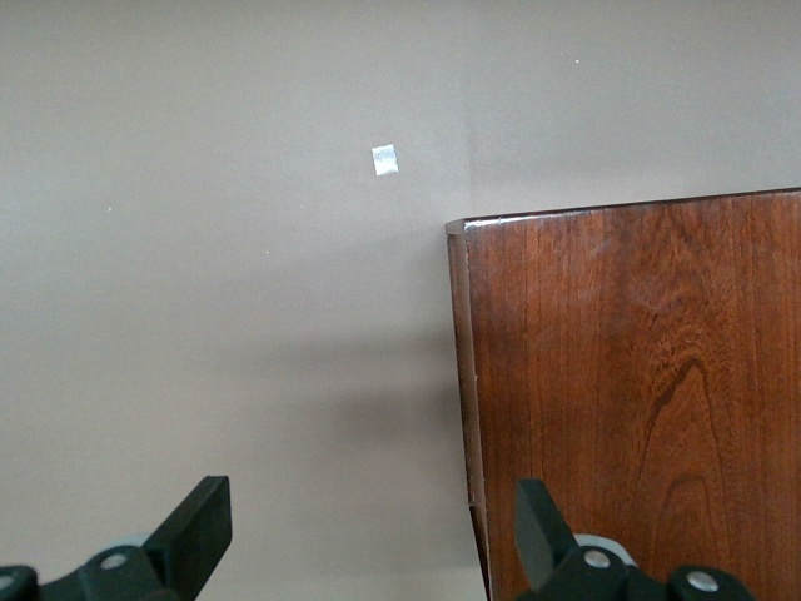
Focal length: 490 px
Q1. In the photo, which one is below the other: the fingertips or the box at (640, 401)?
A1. In the photo, the fingertips are below the box at (640, 401).

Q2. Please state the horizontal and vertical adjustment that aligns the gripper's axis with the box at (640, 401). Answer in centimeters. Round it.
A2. Go 18 cm right and 2 cm down.

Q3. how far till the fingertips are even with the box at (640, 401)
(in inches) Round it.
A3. About 7 in along the axis.

